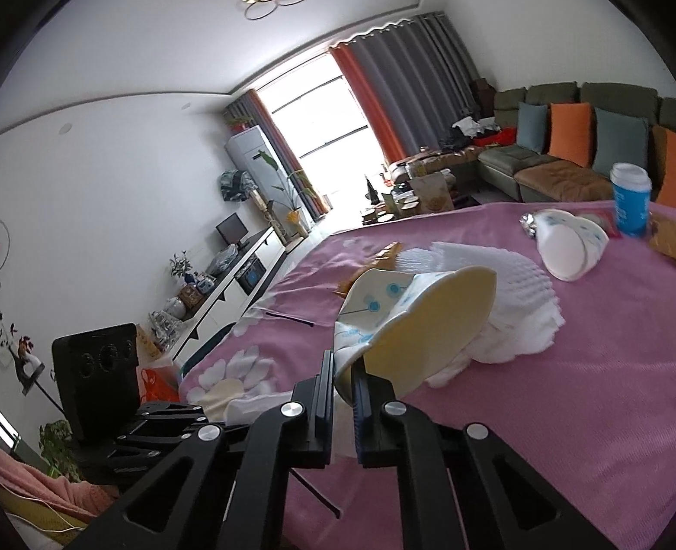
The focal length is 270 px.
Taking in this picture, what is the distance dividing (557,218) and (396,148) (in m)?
3.418

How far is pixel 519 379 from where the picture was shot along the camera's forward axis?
13.9 cm

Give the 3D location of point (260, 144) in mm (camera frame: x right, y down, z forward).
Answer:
(-998, -1701, 3065)

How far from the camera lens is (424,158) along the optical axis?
221.0cm

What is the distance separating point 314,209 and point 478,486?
12.397 feet

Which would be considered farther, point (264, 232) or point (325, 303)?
point (264, 232)

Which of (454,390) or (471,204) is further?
(471,204)

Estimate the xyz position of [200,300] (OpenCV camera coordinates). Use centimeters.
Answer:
(-105.7, 18.3, 185.3)

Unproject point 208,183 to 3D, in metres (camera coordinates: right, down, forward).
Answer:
(-1.477, -1.069, 2.667)

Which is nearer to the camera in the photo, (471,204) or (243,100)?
(471,204)

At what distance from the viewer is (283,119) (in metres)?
3.355

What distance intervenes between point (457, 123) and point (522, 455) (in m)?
3.032

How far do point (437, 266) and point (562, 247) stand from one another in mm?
120

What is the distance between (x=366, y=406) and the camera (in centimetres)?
8.1

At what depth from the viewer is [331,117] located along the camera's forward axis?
10.760ft

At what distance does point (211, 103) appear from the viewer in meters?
2.677

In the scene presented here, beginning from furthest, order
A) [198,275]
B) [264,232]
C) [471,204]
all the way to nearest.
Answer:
[264,232] > [198,275] > [471,204]

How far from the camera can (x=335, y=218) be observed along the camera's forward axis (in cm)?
347.3

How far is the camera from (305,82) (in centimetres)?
300.4

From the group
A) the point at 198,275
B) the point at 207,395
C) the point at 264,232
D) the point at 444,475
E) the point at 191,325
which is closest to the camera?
the point at 444,475

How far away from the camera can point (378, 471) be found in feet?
0.442

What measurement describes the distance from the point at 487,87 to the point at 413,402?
137.62 inches

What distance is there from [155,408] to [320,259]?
358 millimetres
